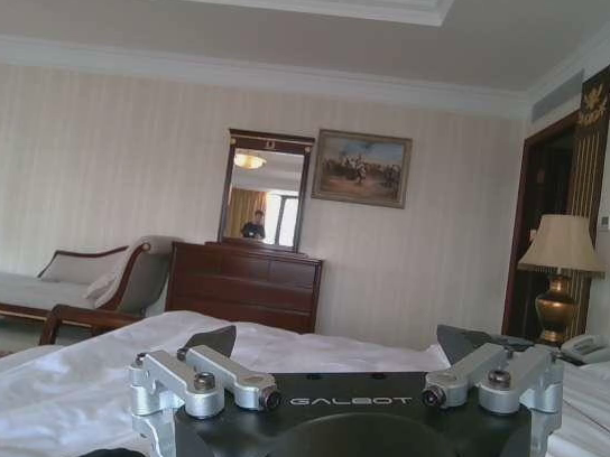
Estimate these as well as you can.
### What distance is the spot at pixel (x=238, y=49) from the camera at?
3.56 m.

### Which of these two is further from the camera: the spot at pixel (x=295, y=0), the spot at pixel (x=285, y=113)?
The spot at pixel (x=285, y=113).

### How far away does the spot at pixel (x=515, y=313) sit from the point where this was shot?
3.44 m.

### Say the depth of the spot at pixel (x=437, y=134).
3.69 m.

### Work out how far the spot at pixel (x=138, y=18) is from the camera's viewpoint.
3.24 m.

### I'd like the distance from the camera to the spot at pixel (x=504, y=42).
2.89 m.

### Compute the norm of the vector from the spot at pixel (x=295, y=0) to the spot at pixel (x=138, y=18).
1.23 m.

